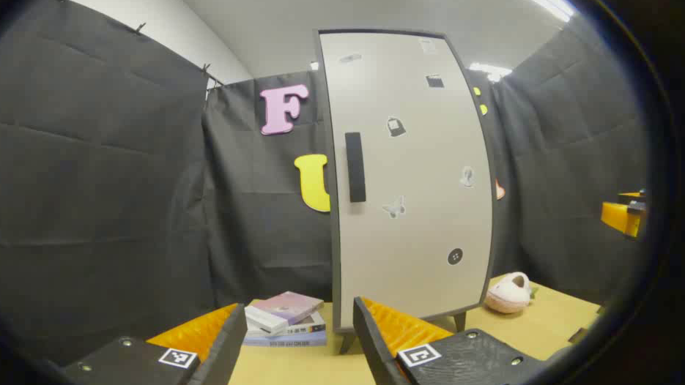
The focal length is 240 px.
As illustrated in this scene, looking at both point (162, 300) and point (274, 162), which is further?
point (274, 162)

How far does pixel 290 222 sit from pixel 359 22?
8.857ft

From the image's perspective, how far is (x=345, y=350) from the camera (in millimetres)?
510

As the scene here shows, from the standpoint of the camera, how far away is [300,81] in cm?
130.5

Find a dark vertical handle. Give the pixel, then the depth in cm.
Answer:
[354,166], 48.4 cm

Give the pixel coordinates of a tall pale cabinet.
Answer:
[412,178]

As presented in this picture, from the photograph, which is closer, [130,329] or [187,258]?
[130,329]

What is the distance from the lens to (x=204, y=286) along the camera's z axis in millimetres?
959

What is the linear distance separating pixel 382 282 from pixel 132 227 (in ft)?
2.959

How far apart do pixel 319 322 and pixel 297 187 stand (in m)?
0.743

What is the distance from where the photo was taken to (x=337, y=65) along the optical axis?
20.22 inches

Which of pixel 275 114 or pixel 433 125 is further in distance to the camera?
pixel 275 114

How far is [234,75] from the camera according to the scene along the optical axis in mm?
2473

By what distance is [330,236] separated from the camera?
1.094 meters

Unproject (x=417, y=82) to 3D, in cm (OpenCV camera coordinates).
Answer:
(20.5, -30.8, 51.6)

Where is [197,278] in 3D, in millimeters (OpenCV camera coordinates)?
(-691, 509, 930)

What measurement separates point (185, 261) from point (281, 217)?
54.6cm

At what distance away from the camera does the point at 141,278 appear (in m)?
0.609

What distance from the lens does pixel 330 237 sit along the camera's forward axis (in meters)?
1.092
